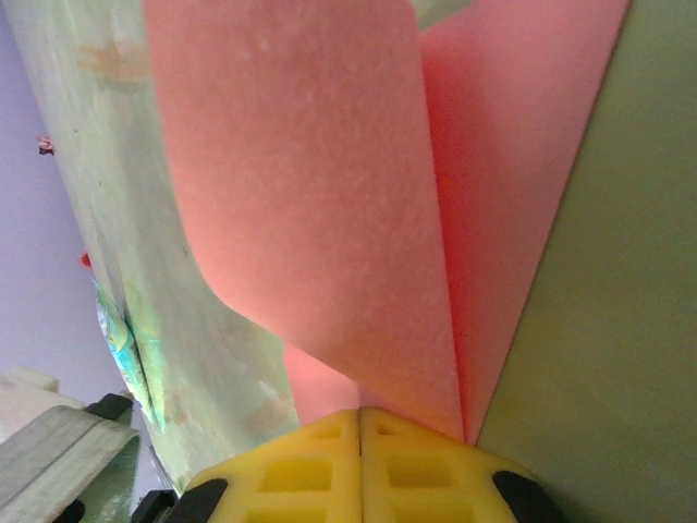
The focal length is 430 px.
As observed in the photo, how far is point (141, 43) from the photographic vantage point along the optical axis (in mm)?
149

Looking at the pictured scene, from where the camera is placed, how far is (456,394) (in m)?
0.071

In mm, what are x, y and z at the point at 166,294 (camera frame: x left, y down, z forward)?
(104, 18, 236)

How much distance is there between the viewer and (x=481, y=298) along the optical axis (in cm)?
6.2

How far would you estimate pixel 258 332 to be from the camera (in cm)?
13.9

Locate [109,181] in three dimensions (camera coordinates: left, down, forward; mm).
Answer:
(160, -53, 278)

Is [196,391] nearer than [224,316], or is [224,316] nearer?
[224,316]

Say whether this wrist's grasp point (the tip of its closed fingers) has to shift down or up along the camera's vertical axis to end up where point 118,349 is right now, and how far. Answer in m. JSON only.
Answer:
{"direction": "down", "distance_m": 0.046}

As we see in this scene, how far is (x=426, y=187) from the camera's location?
6.1 centimetres

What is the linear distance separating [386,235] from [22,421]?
4.14 inches

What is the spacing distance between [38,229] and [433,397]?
0.708m

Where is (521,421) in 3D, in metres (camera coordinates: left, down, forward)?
(-0.025, 0.024, 0.063)

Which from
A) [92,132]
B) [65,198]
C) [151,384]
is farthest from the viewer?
[65,198]

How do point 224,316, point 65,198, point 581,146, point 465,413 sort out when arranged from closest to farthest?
point 581,146, point 465,413, point 224,316, point 65,198

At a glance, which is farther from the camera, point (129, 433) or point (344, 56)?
point (129, 433)

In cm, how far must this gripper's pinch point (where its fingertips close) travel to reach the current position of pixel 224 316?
8.7

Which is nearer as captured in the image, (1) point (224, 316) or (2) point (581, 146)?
(2) point (581, 146)

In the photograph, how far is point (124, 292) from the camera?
372 mm

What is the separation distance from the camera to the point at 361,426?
0.265ft

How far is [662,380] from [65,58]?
1.159ft

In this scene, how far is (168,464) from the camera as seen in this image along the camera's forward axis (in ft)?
1.676

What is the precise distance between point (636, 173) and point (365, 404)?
0.066 meters

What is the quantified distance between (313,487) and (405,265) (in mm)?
41

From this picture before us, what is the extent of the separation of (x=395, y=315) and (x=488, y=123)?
0.033 meters

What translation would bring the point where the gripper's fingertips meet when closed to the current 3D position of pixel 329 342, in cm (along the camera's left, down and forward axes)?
(0.6, -2.2, -1.4)

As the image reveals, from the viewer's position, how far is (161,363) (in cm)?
32.2

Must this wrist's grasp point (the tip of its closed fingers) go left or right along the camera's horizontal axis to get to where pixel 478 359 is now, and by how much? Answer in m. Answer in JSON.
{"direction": "right", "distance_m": 0.018}
